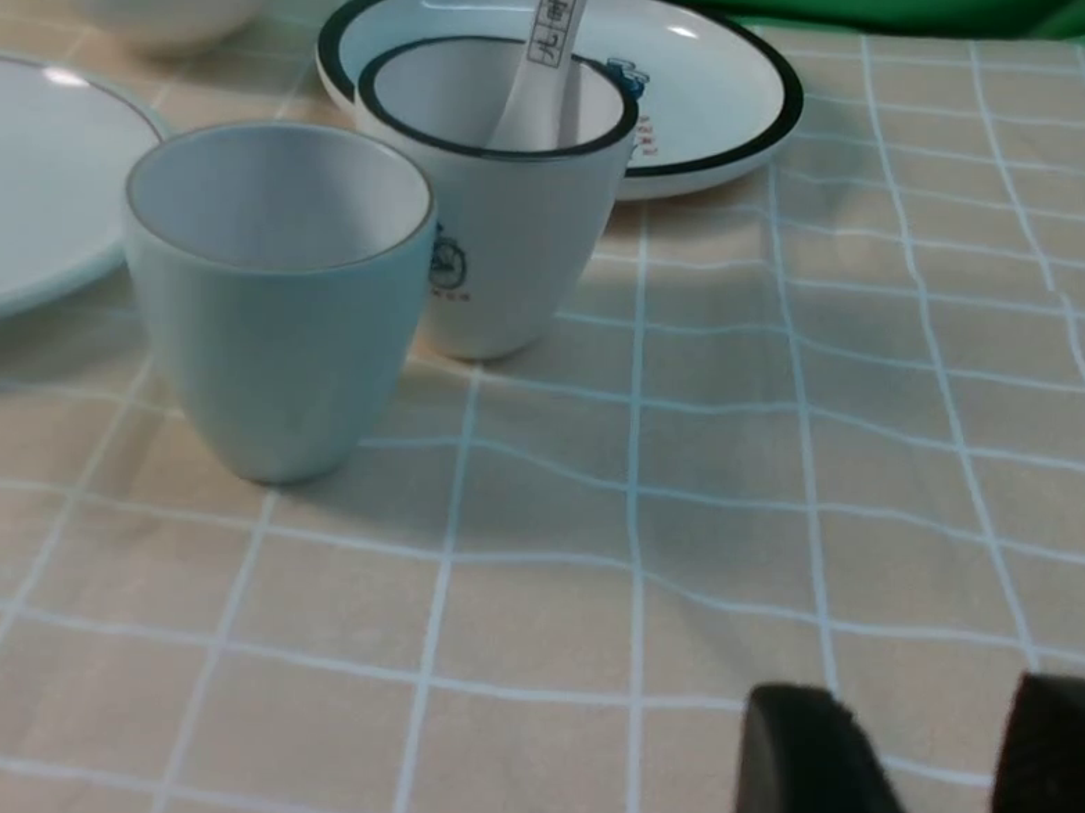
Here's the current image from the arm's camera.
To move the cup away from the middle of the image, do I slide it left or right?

Left

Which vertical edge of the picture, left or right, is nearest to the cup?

Left

